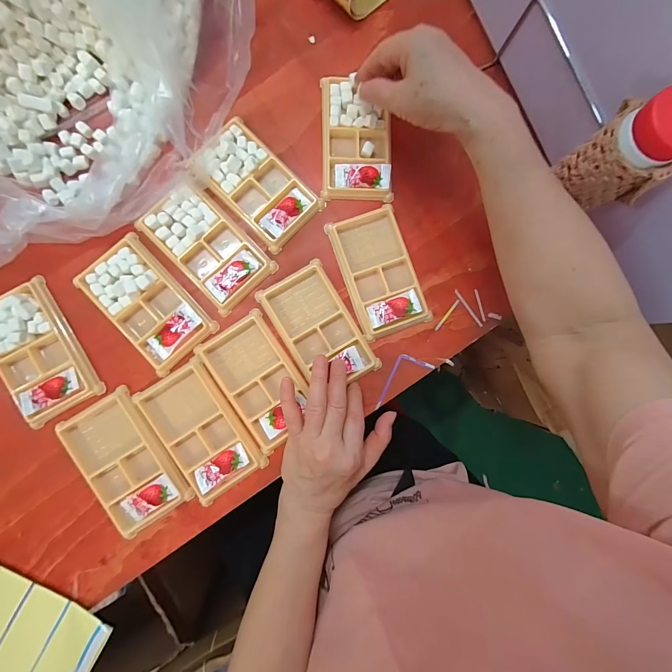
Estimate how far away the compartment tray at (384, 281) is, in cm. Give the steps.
Edge pixels: (358, 215), (400, 329)
Physical span ~ 13.5 cm
Span in pixels = sqrt((400 - 358)**2 + (329 - 215)**2) = 121 px
Focal length ~ 330 px
Depth = focal length * physical span / span in pixels = 330 * 13.5 / 121 = 36.8 cm
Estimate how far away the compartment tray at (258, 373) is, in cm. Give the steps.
Edge pixels: (215, 336), (285, 439)
Physical span ~ 13.5 cm
Span in pixels = sqrt((285 - 215)**2 + (439 - 336)**2) = 125 px
Depth = focal length * physical span / span in pixels = 330 * 13.5 / 125 = 35.6 cm
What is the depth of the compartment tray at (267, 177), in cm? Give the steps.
Edge pixels: (212, 142), (299, 229)
Physical span ~ 13.3 cm
Span in pixels = sqrt((299 - 212)**2 + (229 - 142)**2) = 123 px
Depth = focal length * physical span / span in pixels = 330 * 13.3 / 123 = 35.7 cm
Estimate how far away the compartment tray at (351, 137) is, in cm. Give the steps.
Edge pixels: (355, 73), (357, 199)
Physical span ~ 14.1 cm
Span in pixels = sqrt((357 - 355)**2 + (199 - 73)**2) = 126 px
Depth = focal length * physical span / span in pixels = 330 * 14.1 / 126 = 36.9 cm
